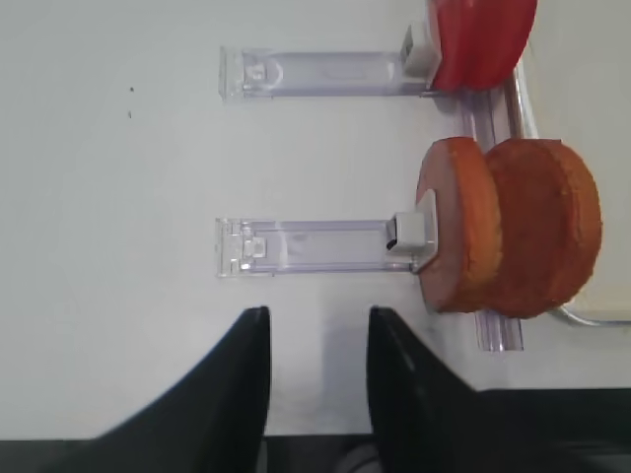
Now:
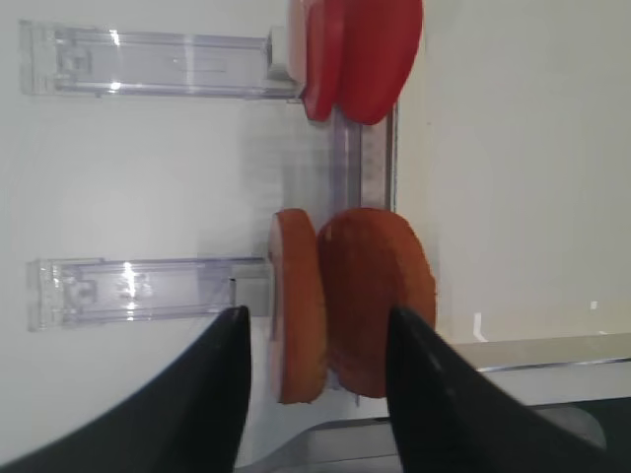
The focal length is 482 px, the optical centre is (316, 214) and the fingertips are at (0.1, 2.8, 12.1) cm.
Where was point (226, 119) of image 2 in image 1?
[369, 111]
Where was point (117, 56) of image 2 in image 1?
[286, 69]
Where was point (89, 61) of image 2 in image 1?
[265, 73]
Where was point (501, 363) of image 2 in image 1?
out of view
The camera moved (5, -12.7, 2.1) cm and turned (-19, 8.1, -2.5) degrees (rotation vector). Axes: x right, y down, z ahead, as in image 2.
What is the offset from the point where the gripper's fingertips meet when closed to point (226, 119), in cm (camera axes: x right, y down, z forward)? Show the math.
Same point in image 1: (369, 111)
Lens distortion: small
Corrected for the turn = (369, 111) rotated by (19, -8.1, 2.5) degrees = (311, -74)
Parallax in y = -74 - 119 = -193 px
Pixels from centre = -74 - 214 = -288 px
Depth = (focal length · move down - pixels from centre · move ahead) / parallax = (482 · (-12.7) - (-288) · 2.1) / (-193) = (-6121.4 - (-604.8)) / (-193) = -5516.6 / (-193) = 28.6 cm
Right of the camera = (x - centre x) · depth / focal length = (226 - 316) · 28.6 / 482 = -5.3 cm
Down from the camera = (y - centre y) · depth / focal length = (119 - 214) · 28.6 / 482 = -5.6 cm
From the fingertips = (right, down, depth) - fingertips = (-5.3, -5.6, 28.6) - (0.1, 2.8, 12.1) = (-5.4, -8.4, 16.5) cm
Between the fingers? no
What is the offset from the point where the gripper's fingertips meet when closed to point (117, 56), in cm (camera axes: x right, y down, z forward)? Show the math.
Same point in image 1: (286, 69)
Lens distortion: small
Corrected for the turn = (286, 69) rotated by (19, -8.1, 2.5) degrees = (216, -142)
Parallax in y = -142 - 56 = -198 px
Pixels from centre = -142 - 214 = -356 px
Depth = (focal length · move down - pixels from centre · move ahead) / parallax = (482 · (-12.7) - (-356) · 2.1) / (-198) = (-6121.4 - (-747.6)) / (-198) = -5373.8 / (-198) = 27.1 cm
Right of the camera = (x - centre x) · depth / focal length = (117 - 316) · 27.1 / 482 = -11.2 cm
Down from the camera = (y - centre y) · depth / focal length = (56 - 214) · 27.1 / 482 = -8.9 cm
From the fingertips = (right, down, depth) - fingertips = (-11.2, -8.9, 27.1) - (0.1, 2.8, 12.1) = (-11.3, -11.7, 15.0) cm
Between the fingers? no
